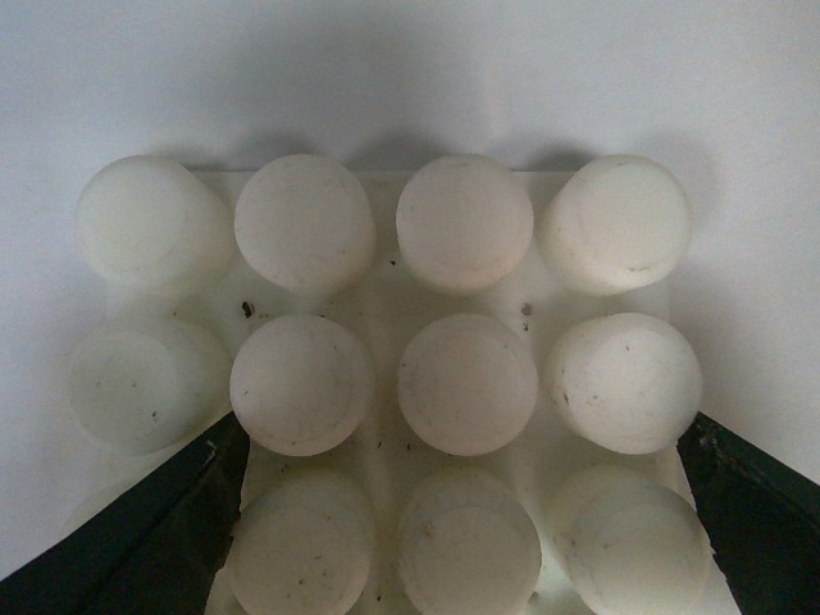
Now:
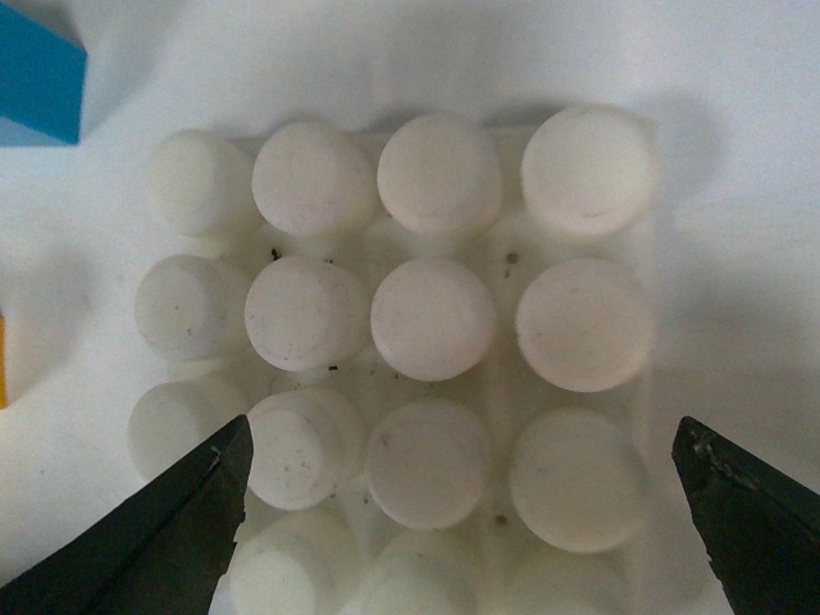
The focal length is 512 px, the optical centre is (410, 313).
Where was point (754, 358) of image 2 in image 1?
out of view
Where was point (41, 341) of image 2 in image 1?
out of view
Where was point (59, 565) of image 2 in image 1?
on the gripper
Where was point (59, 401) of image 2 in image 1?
out of view
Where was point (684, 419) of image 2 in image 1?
on the gripper
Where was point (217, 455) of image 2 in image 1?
on the gripper
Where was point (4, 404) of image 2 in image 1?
out of view
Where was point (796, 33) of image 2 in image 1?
out of view
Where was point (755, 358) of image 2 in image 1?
out of view
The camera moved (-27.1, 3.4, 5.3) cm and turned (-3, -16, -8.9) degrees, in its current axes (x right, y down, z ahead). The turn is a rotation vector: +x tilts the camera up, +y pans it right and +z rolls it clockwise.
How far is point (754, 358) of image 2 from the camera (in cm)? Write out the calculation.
Match in image 1: out of view, so can't triangulate
Depth ≈ 12.3 cm
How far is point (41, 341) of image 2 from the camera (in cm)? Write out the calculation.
Match in image 1: out of view, so can't triangulate
Depth ≈ 18.4 cm
